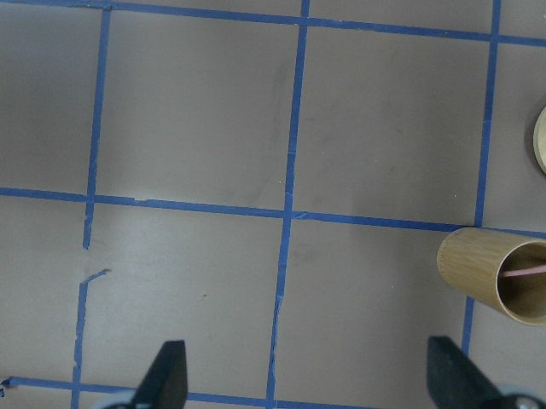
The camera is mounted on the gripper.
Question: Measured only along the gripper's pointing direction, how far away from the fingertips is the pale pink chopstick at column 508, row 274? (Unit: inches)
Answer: Estimated 10.2 in.

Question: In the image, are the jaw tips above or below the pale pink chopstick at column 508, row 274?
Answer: The jaw tips appear below the pale pink chopstick at column 508, row 274 in the image.

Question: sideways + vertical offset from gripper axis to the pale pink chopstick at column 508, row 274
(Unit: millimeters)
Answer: Aligning the claw with the pale pink chopstick at column 508, row 274 in gripper coordinates takes 237 mm to the right and 46 mm down.

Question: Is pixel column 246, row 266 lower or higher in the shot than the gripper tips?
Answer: Pixel column 246, row 266 is higher in the shot.

